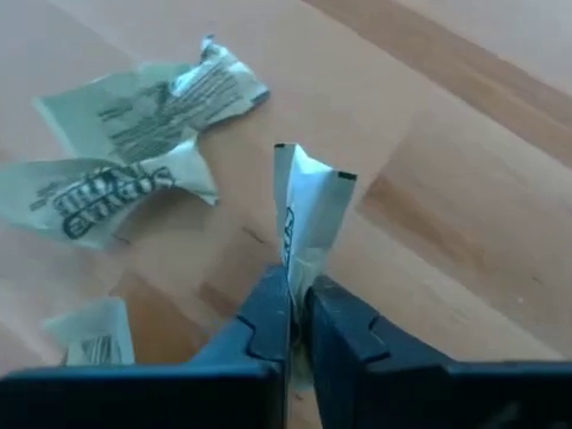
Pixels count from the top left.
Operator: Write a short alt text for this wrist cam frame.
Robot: A robot gripper over a wooden surface with several small crumpled paper packets.
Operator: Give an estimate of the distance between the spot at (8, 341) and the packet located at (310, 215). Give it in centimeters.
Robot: 10.0 centimetres.
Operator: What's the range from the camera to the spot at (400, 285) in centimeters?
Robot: 11.1 centimetres.
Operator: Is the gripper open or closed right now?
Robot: It's closed, with its fingers pinched around a packet.
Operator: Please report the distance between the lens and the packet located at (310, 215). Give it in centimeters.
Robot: 9.4 centimetres.
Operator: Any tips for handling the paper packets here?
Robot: Grip gently, they're thin and could tear.
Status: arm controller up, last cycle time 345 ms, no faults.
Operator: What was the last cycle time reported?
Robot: The last cycle time was 345 ms.
